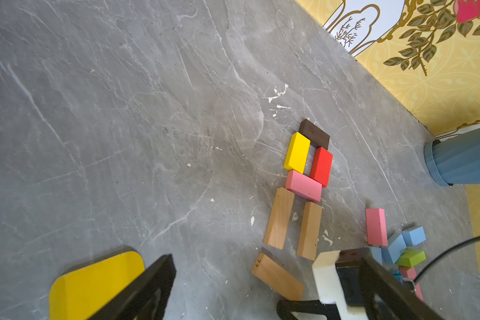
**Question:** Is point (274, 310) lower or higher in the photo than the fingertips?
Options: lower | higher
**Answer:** lower

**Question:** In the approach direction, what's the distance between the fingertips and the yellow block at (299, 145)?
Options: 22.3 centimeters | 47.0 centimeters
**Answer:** 22.3 centimeters

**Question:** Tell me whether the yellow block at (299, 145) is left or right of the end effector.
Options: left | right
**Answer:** right

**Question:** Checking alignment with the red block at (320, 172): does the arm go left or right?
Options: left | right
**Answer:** right

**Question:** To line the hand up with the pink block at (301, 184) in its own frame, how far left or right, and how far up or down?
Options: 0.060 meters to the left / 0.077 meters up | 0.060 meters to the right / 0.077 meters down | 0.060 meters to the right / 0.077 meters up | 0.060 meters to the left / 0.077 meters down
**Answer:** 0.060 meters to the right / 0.077 meters down

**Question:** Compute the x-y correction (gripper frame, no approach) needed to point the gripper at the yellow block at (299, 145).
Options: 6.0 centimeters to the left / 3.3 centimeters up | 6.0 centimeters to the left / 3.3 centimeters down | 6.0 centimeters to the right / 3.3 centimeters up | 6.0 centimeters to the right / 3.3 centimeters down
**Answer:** 6.0 centimeters to the right / 3.3 centimeters down

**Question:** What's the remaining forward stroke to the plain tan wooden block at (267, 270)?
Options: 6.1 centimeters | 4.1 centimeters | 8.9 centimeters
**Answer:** 8.9 centimeters

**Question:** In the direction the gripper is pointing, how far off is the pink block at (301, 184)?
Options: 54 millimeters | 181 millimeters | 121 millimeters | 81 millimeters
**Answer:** 181 millimeters

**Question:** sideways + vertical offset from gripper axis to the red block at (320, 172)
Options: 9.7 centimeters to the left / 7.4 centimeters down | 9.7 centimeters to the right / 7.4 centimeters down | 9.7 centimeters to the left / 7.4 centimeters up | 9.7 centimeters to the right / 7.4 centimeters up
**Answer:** 9.7 centimeters to the right / 7.4 centimeters down

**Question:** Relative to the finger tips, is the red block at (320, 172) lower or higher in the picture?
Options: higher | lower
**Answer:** higher

